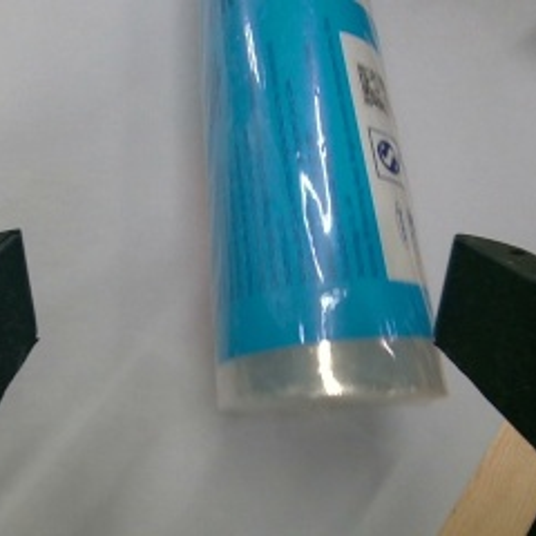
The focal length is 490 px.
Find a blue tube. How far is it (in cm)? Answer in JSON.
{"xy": [311, 202], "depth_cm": 12.3}
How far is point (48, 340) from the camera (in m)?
0.166
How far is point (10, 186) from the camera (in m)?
0.183
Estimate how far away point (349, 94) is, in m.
0.135
